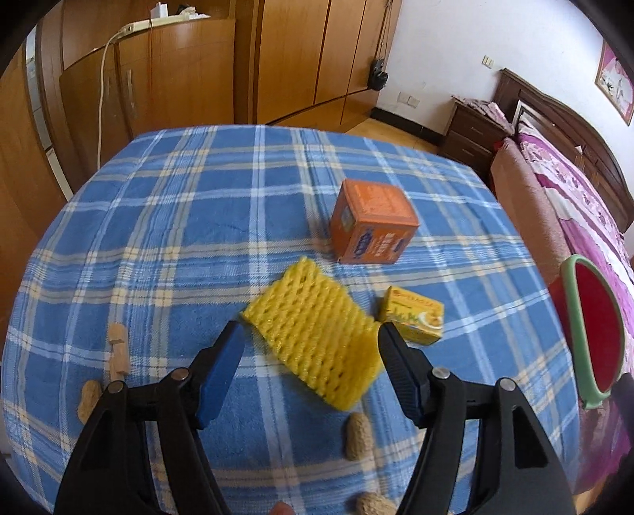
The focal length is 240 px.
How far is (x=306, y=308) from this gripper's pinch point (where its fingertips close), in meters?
0.01

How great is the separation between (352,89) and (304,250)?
1.48 m

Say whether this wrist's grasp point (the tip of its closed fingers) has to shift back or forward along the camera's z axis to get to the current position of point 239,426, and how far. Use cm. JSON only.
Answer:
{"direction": "back", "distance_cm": 2.7}

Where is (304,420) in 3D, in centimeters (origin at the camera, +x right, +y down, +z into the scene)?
(-0.5, 8.5, 11.0)

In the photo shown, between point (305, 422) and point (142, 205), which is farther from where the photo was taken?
point (142, 205)

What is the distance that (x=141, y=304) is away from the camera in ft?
0.43

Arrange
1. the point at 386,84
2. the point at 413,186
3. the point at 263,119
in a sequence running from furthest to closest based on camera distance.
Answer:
the point at 386,84 > the point at 263,119 > the point at 413,186

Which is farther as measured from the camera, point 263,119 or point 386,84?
point 386,84

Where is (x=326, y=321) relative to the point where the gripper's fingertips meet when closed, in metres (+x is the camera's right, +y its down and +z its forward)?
(0.007, -0.002, 0.003)

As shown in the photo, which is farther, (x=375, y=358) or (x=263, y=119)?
(x=263, y=119)

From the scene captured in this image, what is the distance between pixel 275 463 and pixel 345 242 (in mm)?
142

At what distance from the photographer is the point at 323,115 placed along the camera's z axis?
1.09 m

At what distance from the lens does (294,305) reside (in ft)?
0.45

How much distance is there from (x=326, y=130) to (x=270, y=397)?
4.529 ft

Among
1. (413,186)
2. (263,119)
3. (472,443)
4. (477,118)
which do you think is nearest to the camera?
(472,443)

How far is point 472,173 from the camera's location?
33.5 centimetres

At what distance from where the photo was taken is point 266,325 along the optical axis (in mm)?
127

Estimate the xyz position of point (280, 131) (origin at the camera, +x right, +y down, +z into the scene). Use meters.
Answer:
(-0.045, -0.176, 0.294)

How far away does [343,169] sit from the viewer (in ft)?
0.83

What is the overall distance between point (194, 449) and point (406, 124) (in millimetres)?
2293

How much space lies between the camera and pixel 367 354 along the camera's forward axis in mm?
124

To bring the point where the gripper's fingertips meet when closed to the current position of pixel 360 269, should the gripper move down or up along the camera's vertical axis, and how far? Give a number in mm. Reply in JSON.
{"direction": "up", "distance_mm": 30}

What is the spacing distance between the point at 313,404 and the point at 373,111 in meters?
2.28

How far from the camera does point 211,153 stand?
0.802 ft

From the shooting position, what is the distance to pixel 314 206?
0.21m

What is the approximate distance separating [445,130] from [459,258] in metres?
1.96

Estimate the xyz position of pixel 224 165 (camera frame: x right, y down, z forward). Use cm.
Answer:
(-9.5, -10.2, 23.2)
